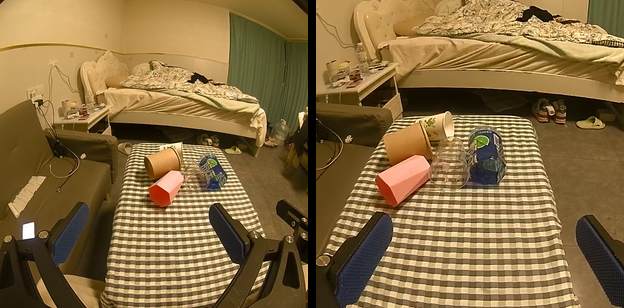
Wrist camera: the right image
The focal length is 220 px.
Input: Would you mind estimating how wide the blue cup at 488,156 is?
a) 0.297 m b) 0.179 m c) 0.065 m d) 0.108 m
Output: c
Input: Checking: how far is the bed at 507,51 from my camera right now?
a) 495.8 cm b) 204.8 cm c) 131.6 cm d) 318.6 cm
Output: c
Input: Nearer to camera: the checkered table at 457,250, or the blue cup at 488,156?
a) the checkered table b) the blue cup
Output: a
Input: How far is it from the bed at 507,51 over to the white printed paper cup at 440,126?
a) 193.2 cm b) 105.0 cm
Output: b
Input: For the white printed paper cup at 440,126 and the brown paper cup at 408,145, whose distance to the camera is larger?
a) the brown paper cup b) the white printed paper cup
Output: b
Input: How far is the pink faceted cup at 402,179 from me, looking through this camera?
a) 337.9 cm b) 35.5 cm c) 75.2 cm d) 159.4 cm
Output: b
